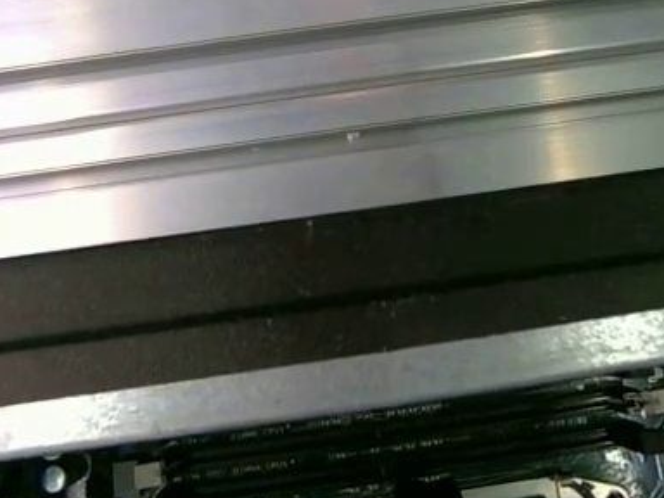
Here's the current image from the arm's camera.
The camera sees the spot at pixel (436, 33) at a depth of 0.253 m.
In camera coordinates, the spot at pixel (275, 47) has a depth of 0.253 m.
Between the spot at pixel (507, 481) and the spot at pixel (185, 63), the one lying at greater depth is the spot at pixel (185, 63).
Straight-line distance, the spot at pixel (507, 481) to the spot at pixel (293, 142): 0.134 m.
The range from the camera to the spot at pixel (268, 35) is 0.252 m.
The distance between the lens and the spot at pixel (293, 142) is 0.251 m.
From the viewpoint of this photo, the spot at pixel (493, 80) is 0.252 m away.
